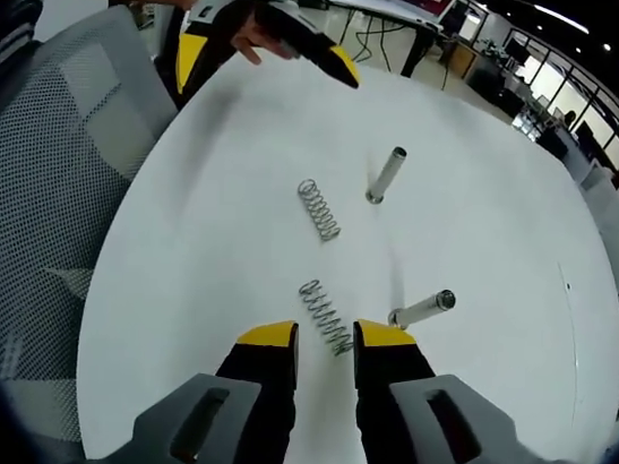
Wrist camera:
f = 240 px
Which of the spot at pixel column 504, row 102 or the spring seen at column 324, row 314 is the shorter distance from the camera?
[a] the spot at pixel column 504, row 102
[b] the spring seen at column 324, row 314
b
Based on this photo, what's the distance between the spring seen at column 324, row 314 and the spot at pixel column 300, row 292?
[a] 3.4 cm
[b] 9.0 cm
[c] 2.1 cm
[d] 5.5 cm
c
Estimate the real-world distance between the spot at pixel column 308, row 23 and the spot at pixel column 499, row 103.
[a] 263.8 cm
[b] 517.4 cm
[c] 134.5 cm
b
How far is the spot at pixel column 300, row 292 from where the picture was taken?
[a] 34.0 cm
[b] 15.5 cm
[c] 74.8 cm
b
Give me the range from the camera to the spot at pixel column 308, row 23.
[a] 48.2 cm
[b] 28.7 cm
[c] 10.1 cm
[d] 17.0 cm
d
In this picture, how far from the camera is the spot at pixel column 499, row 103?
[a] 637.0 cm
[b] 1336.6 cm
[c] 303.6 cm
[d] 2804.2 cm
c
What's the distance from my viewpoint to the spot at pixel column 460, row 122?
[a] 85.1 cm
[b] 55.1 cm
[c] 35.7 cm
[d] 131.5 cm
c
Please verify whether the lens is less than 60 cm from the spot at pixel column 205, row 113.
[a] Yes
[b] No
a
